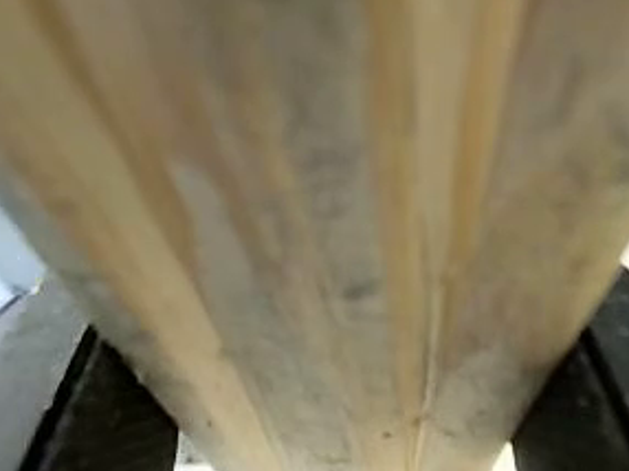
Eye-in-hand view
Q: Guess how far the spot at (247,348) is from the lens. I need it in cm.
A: 6.3 cm
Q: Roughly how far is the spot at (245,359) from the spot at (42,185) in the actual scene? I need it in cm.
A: 2.4 cm
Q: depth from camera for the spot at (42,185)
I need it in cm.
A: 5.3 cm
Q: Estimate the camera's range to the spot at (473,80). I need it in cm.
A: 4.5 cm
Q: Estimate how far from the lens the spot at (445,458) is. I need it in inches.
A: 3.3 in
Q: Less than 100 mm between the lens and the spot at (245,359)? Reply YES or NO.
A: YES
